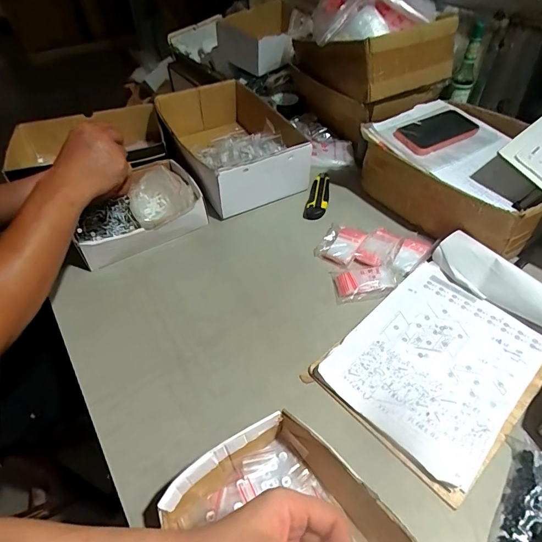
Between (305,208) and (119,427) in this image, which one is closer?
(119,427)

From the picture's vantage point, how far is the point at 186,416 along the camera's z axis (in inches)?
19.19

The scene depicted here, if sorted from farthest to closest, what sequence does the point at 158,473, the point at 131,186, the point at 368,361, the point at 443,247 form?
the point at 131,186 → the point at 443,247 → the point at 368,361 → the point at 158,473

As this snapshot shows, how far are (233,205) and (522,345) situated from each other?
1.683 ft

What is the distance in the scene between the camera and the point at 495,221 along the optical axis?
0.58 meters

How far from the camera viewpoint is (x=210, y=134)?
930 mm

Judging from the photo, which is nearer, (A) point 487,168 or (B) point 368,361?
(B) point 368,361

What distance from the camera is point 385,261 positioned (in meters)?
0.63

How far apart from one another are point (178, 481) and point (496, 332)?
0.46 m

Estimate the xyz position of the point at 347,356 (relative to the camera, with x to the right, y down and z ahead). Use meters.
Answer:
(0.106, 0.118, 0.528)

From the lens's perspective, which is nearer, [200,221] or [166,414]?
[166,414]

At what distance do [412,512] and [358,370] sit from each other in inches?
6.57

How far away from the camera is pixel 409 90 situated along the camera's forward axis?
31.32 inches

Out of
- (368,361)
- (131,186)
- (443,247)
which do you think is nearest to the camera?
(368,361)

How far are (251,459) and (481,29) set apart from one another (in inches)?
35.39

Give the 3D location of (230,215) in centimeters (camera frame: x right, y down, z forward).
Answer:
(-7.8, -10.7, 73.2)

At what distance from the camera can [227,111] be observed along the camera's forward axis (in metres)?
0.88

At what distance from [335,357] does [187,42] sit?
45.42 inches

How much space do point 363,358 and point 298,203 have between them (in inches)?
13.69

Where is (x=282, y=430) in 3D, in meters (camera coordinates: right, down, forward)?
(0.013, 0.187, 0.448)

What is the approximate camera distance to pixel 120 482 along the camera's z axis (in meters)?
0.44

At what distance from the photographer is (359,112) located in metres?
0.80

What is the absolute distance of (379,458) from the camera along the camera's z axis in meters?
0.46
